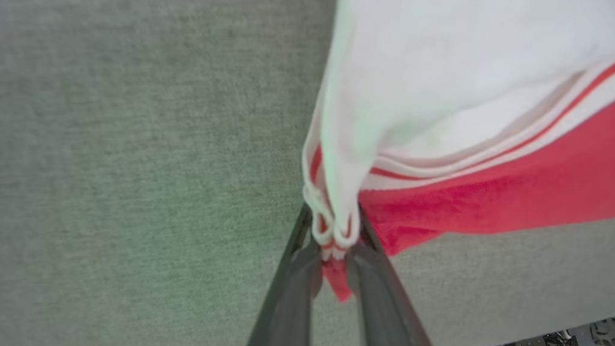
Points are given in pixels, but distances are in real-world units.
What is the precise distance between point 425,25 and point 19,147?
0.367 feet

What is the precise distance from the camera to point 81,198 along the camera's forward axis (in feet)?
0.29

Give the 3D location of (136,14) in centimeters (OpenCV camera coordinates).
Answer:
(-4.0, -3.7, 7.0)

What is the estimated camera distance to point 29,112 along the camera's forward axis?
0.08 m

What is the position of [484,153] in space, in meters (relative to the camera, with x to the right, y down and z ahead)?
(0.055, -0.006, 0.086)

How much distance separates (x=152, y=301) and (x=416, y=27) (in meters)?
0.12

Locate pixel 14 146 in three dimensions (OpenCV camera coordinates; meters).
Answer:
(-0.078, -0.007, 0.082)

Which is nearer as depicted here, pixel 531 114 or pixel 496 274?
pixel 531 114

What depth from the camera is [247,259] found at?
96 millimetres

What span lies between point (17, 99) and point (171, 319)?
80mm

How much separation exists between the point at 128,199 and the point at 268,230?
4.0 centimetres

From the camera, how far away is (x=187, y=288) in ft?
0.33

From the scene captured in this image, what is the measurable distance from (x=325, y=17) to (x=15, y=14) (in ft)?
0.24

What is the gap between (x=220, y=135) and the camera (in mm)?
80

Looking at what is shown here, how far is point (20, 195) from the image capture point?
8.7 centimetres

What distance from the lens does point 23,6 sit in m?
0.07

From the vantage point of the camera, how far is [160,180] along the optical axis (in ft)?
0.28

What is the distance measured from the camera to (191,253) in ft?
0.31

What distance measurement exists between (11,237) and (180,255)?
2.00 inches

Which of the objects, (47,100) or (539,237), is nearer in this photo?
(47,100)

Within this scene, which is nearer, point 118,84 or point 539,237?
point 118,84
